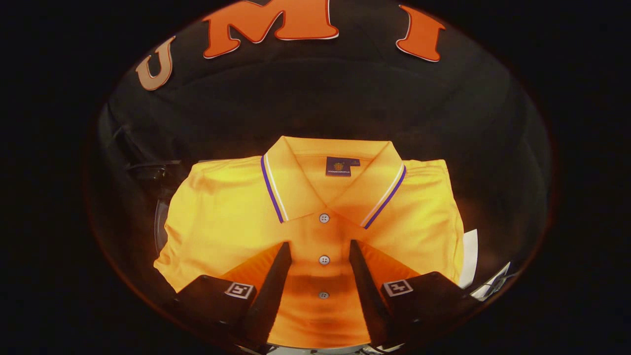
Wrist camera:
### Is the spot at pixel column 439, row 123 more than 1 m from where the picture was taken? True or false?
False

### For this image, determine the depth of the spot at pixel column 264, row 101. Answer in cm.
It's about 44.2 cm away.

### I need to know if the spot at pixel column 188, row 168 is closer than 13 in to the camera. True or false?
False

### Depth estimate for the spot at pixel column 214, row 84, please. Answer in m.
Close to 0.334 m.

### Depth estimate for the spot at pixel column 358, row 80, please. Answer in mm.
Its depth is about 369 mm.

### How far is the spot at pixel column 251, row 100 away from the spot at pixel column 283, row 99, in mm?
roughly 112 mm

